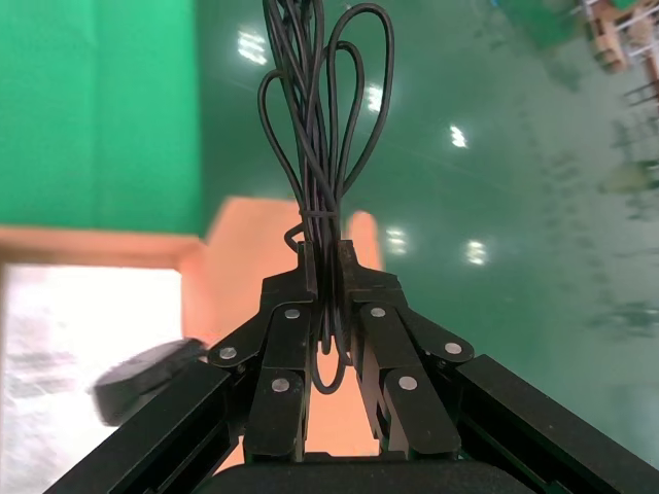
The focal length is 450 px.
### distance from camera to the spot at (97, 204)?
Roughly 0.416 metres

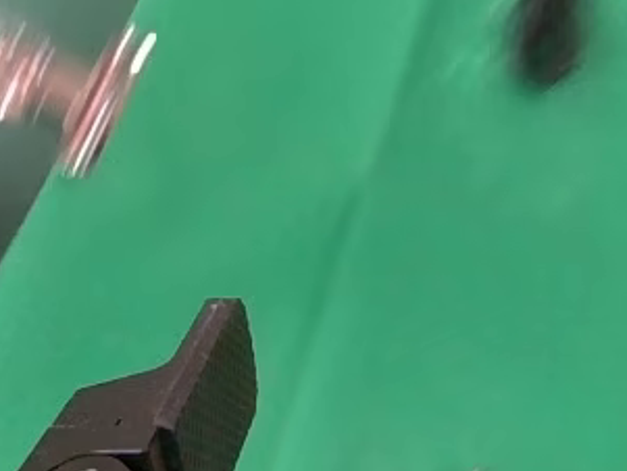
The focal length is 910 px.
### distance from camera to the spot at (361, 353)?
Roughly 0.463 metres

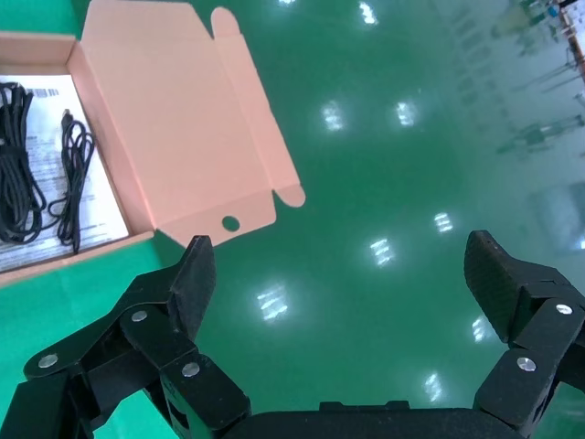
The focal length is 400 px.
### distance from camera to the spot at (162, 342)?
Roughly 0.092 metres

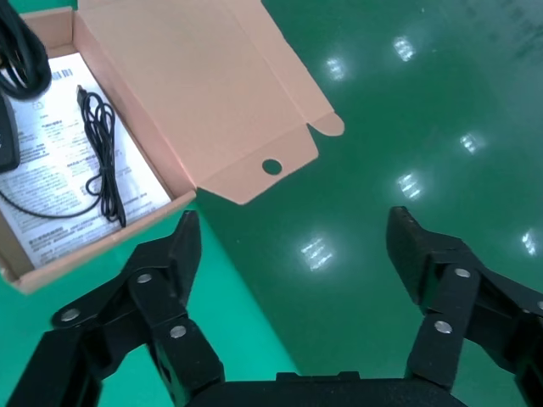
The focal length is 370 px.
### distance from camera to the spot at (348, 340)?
Roughly 0.477 metres

